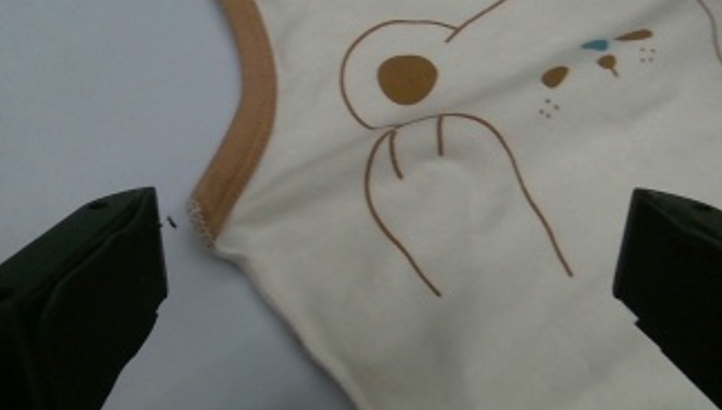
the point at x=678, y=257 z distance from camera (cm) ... 7.7
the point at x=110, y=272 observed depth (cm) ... 7.1
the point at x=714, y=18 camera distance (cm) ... 20.1
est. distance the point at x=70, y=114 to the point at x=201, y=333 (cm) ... 8.6
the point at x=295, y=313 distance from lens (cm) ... 13.4
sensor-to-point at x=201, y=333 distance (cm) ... 13.0
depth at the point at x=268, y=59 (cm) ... 16.9
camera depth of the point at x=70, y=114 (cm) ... 15.5
